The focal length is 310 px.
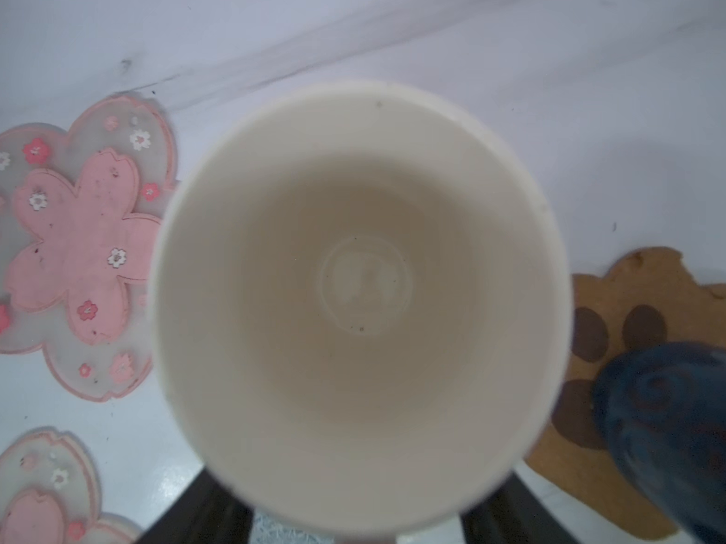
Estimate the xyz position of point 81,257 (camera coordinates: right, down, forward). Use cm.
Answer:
(-15.7, -0.8, 16.8)

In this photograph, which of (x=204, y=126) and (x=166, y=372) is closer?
(x=166, y=372)

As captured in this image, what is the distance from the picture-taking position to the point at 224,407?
0.068m

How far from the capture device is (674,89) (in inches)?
6.22

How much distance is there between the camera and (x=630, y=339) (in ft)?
0.504

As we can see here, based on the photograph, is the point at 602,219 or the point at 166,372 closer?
the point at 166,372

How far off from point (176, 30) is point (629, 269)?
266 mm

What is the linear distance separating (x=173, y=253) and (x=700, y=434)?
156 millimetres

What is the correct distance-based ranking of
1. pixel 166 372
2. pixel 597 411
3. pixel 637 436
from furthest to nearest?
pixel 597 411 > pixel 637 436 > pixel 166 372

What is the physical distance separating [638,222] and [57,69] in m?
0.326

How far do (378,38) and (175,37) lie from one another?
0.114 metres

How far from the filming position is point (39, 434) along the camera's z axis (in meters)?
0.171

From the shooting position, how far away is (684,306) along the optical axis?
15.3 cm

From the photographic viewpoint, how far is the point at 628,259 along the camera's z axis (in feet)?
0.510

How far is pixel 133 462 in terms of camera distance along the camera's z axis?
170 mm

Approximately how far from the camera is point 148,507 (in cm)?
17.0

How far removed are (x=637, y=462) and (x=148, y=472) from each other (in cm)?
22.8

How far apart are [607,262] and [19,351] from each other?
1.047 feet

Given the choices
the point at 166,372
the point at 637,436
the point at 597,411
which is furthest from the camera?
the point at 597,411

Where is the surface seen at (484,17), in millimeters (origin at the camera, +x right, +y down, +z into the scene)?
(64, -126, 160)

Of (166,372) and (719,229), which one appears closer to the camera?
(166,372)

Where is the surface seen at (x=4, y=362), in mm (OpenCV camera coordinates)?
(-203, 48, 171)

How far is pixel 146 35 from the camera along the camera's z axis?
16.6 cm
